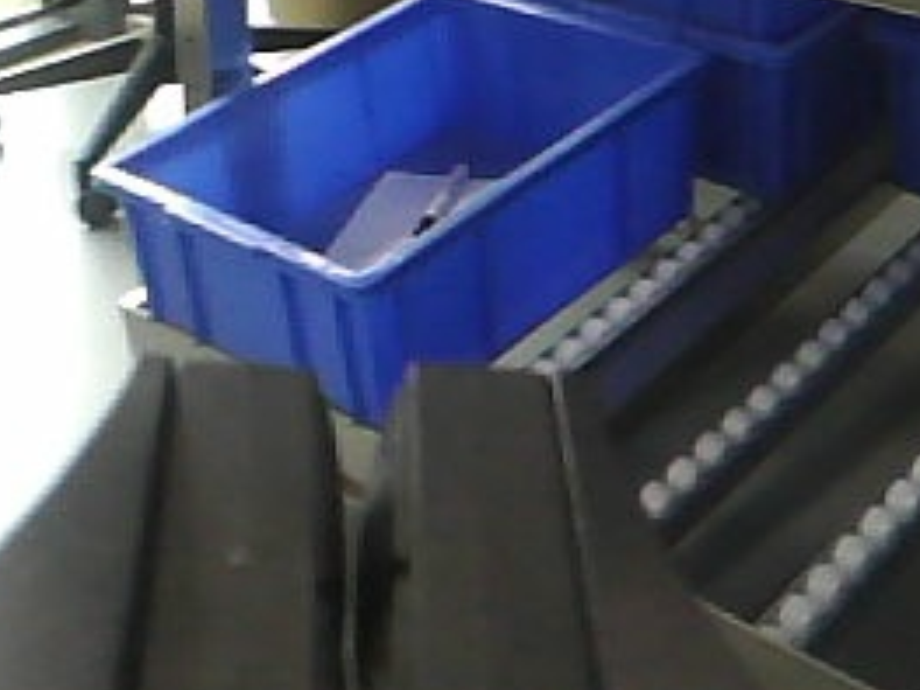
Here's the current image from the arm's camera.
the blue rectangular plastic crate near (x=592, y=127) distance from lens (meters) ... 1.4
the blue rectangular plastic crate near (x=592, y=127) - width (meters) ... 0.5
